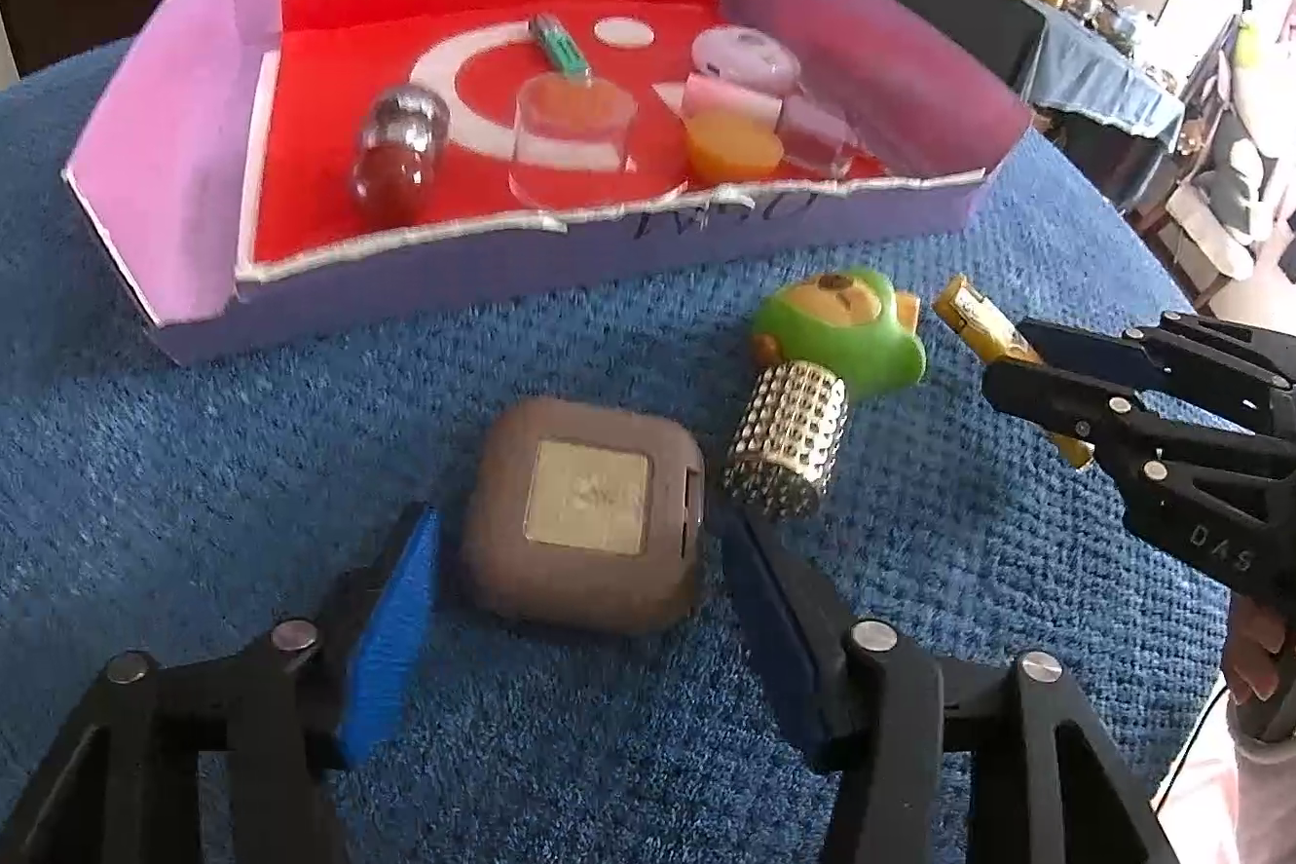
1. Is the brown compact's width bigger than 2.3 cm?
yes
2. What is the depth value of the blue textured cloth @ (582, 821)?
9.4 cm
